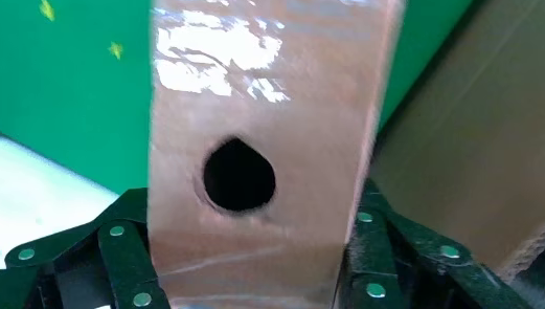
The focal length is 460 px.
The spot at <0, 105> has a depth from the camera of 37.6cm.
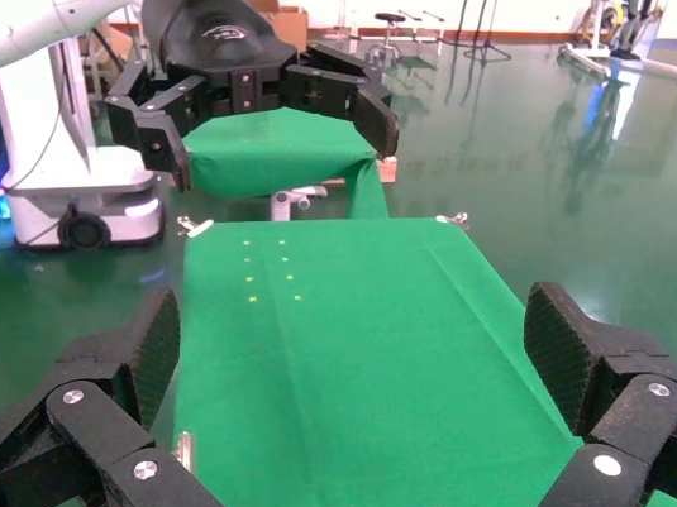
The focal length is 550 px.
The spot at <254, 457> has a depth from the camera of 64.2cm.
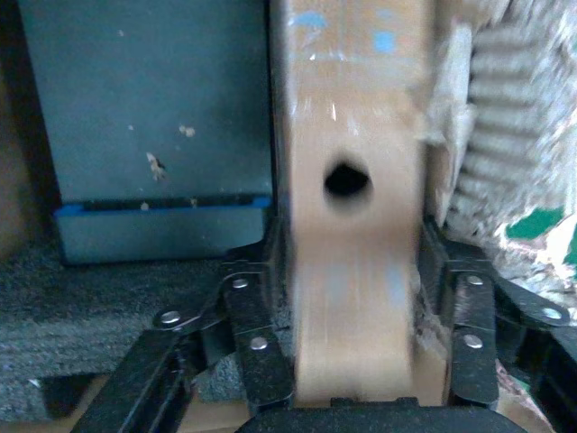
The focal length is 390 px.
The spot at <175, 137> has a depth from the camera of 27.5cm.
